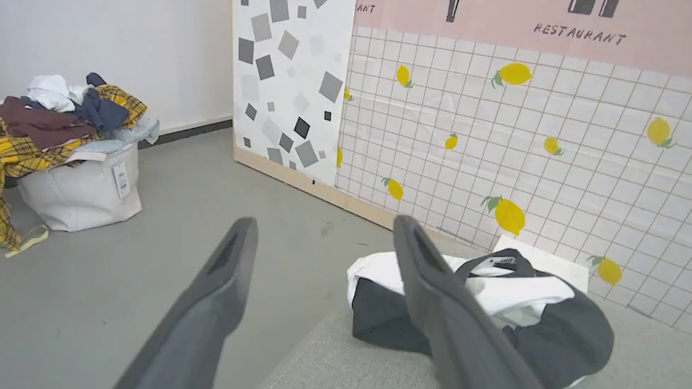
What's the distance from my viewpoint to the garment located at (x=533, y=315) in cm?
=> 32.1 cm
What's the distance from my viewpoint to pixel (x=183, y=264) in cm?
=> 92.5 cm
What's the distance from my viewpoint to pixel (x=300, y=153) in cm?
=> 128.4 cm
